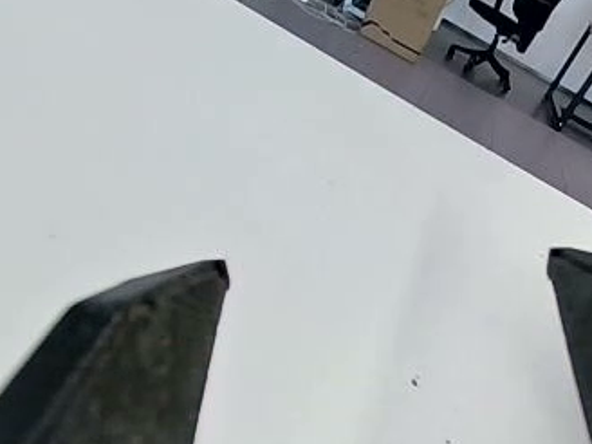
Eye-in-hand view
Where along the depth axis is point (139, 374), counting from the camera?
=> around 7.1 cm
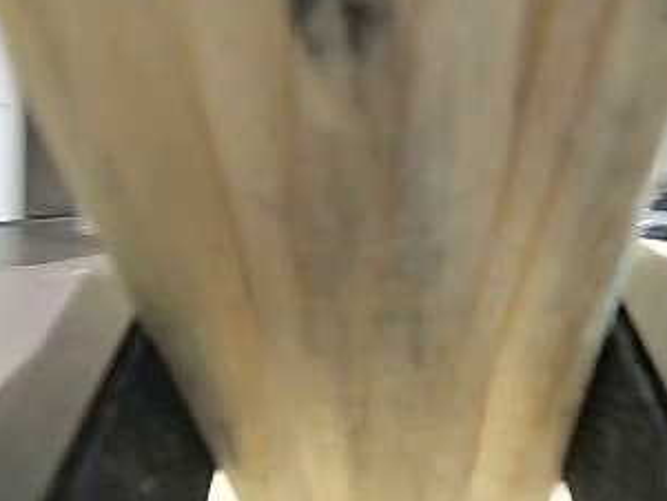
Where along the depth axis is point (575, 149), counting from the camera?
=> around 5.2 cm
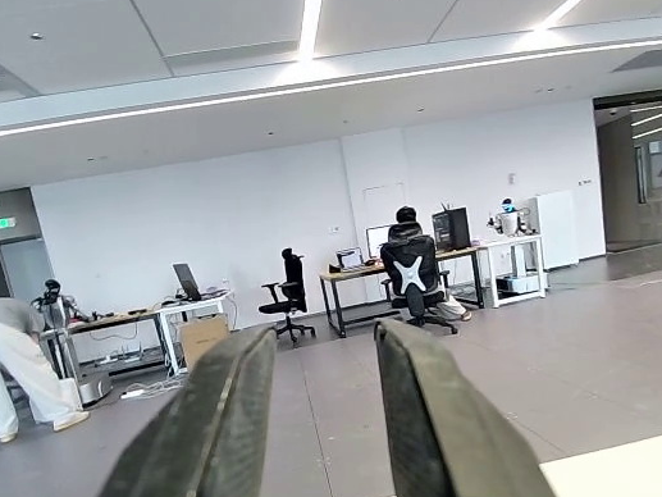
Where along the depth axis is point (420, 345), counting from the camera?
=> around 7.6 cm
